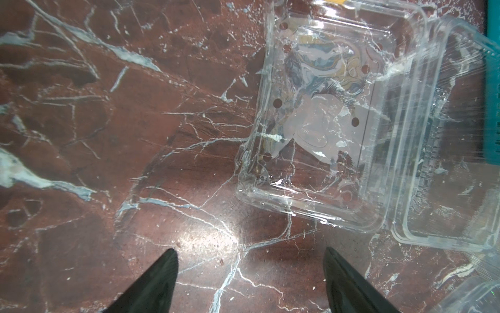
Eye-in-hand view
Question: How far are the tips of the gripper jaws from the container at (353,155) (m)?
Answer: ~0.16 m

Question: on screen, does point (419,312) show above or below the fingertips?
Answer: below

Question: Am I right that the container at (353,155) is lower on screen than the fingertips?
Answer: no

